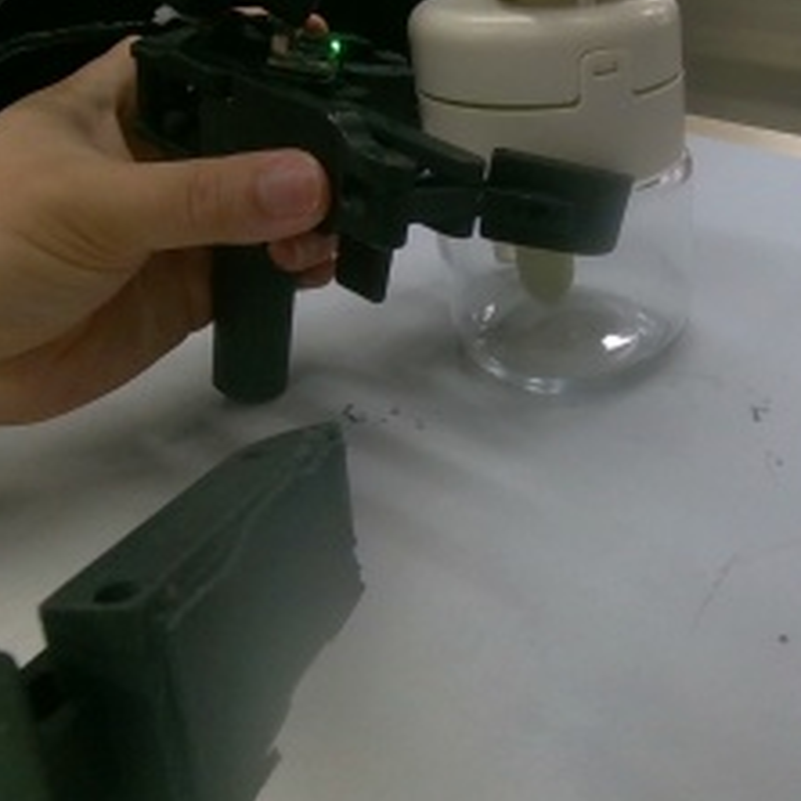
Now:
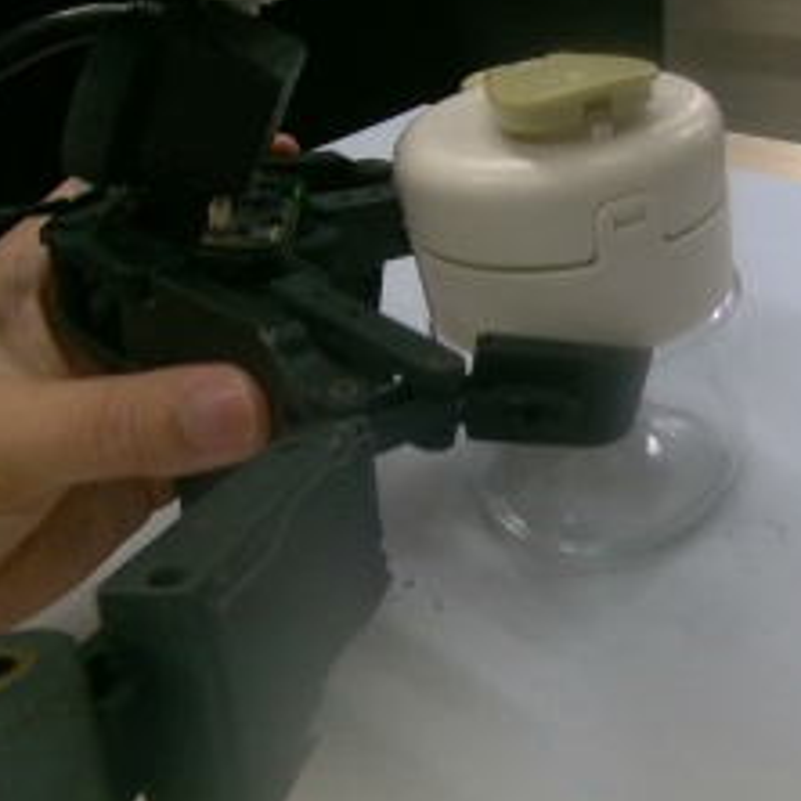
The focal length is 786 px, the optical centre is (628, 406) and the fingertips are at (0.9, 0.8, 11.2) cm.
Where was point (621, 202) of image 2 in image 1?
[600, 53]
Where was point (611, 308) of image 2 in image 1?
[592, 142]
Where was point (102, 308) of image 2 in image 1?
[176, 118]
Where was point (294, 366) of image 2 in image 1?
[356, 140]
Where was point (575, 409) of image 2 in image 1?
[571, 211]
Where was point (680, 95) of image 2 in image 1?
out of view
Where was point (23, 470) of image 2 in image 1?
[120, 227]
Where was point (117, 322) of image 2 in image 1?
[193, 124]
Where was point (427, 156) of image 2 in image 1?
[438, 16]
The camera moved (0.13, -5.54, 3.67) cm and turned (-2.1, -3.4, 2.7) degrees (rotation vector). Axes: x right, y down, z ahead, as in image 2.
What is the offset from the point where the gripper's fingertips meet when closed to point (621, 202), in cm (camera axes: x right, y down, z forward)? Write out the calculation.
Same point in image 1: (600, 53)
Lens distortion: small
Corrected for the turn = (600, 53) rotated by (2.1, 3.4, -2.7) degrees = (629, 19)
Parallax in y = 19 - 202 = -183 px
Pixels from centre = 19 - 406 = -387 px
Depth = (focal length · move down - pixels from centre · move ahead) / parallax = (786 · (-5.54) - (-387) · 3.67) / (-183) = (-4354.44 - (-1420.29)) / (-183) = -2934.15 / (-183) = 16.0 cm
Right of the camera = (x - centre x) · depth / focal length = (621 - 628) · 16.0 / 786 = -0.1 cm
Down from the camera = (y - centre y) · depth / focal length = (202 - 406) · 16.0 / 786 = -4.2 cm
From the fingertips = (right, down, depth) - fingertips = (-0.1, -4.2, 16.0) - (0.9, 0.8, 11.2) = (-1.0, -5.0, 4.8) cm
Is that point where the fingertips would close? no
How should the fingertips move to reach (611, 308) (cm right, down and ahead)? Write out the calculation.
Same point in image 1: (592, 142)
Lens distortion: small
Corrected for the turn = (592, 142) rotated by (2.1, 3.4, -2.7) degrees = (625, 111)
Parallax in y = 111 - 308 = -197 px
Pixels from centre = 111 - 406 = -295 px
Depth = (focal length · move down - pixels from centre · move ahead) / parallax = (786 · (-5.54) - (-295) · 3.67) / (-197) = (-4354.44 - (-1082.65)) / (-197) = -3271.79 / (-197) = 16.6 cm
Right of the camera = (x - centre x) · depth / focal length = (611 - 628) · 16.6 / 786 = -0.4 cm
Down from the camera = (y - centre y) · depth / focal length = (308 - 406) · 16.6 / 786 = -2.1 cm
From the fingertips = (right, down, depth) - fingertips = (-0.4, -2.1, 16.6) - (0.9, 0.8, 11.2) = (-1.3, -2.9, 5.4) cm
Is that point where the fingertips would close? no
